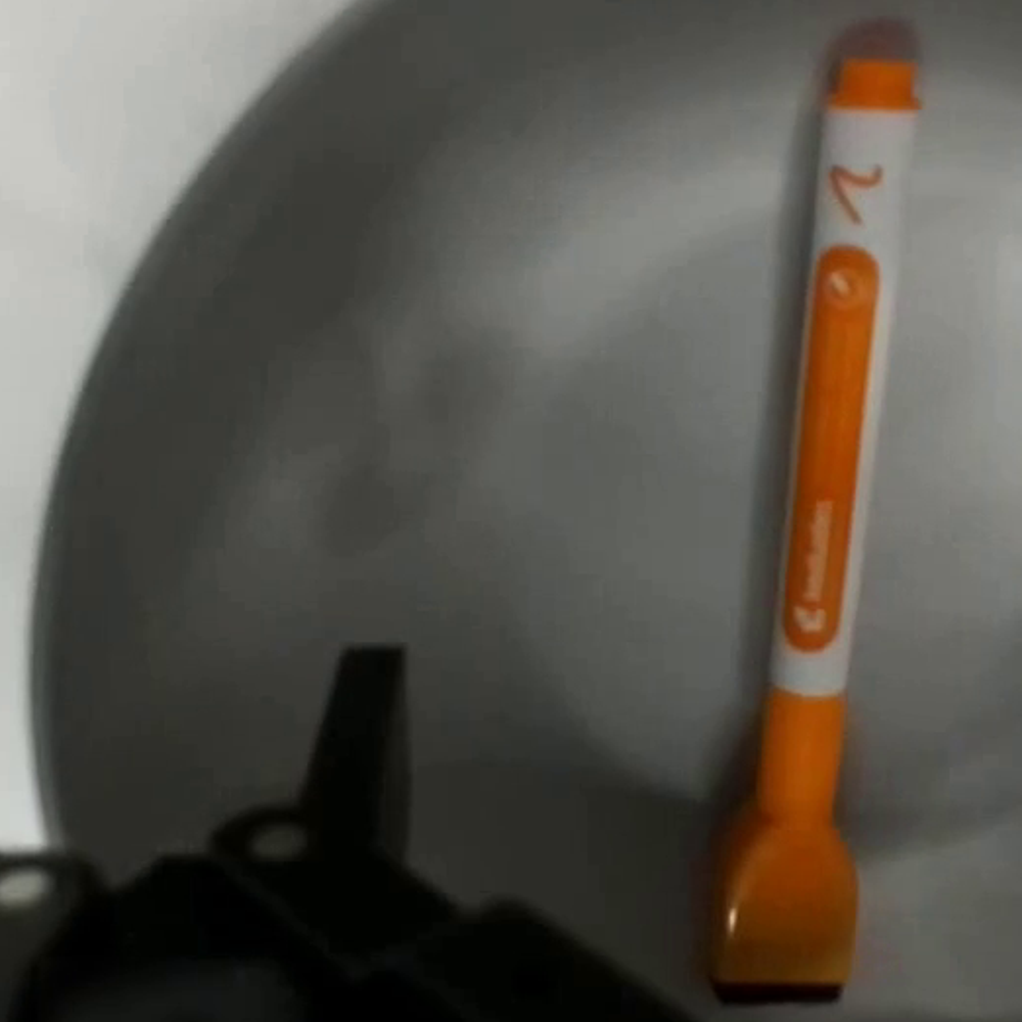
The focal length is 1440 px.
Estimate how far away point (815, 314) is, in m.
0.17
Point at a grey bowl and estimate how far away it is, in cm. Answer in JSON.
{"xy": [237, 474], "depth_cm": 14.3}
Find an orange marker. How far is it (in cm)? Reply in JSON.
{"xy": [835, 435], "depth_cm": 16.7}
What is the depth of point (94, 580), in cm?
12.7
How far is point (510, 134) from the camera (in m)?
0.15
